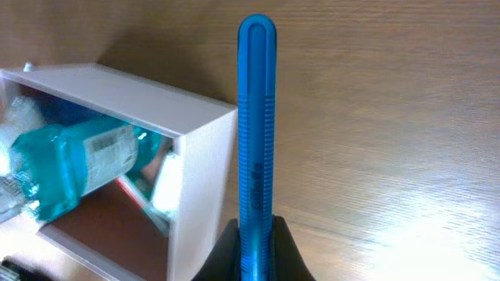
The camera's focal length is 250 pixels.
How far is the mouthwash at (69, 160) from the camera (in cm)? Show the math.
Real size ≈ 6.5 cm
Opposite edges: (49, 125), (88, 192)
Apparent size = √((88 - 49)² + (192 - 125)²) = 78 px
Depth = focal length · real size / apparent size = 250 · 6.5 / 78 = 20.8 cm
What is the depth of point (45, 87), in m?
0.20
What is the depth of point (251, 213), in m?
0.08
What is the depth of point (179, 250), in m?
0.22
